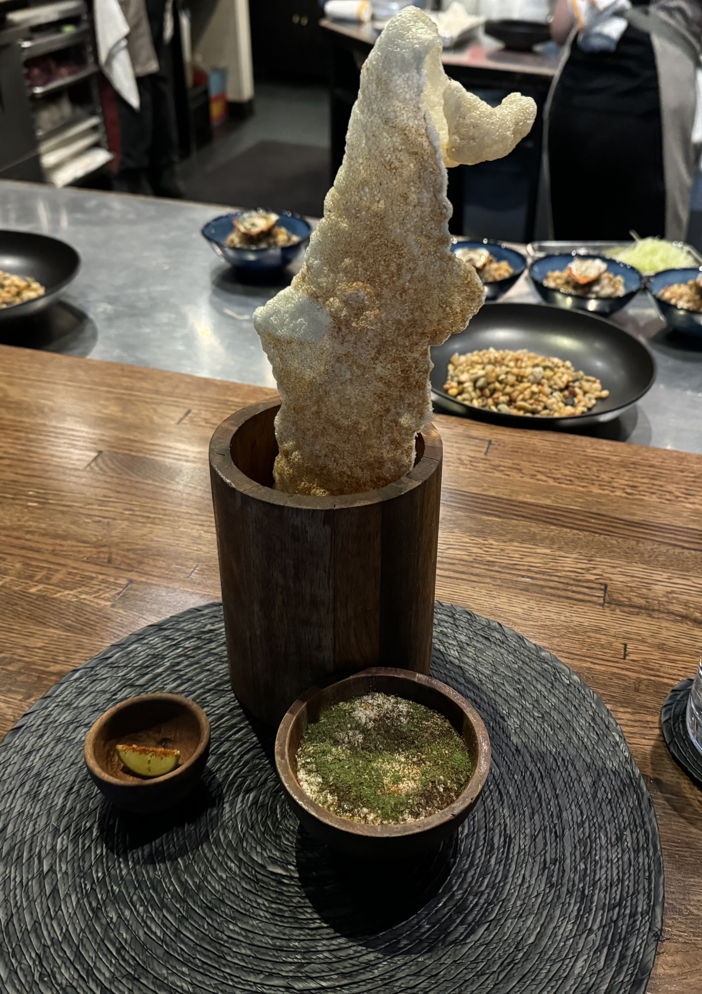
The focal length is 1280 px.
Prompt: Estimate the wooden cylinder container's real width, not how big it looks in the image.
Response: 5in

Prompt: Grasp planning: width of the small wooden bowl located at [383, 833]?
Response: 4in

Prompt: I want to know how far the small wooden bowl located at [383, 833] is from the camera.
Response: 24in

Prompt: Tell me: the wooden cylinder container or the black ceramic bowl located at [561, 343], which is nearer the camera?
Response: the wooden cylinder container

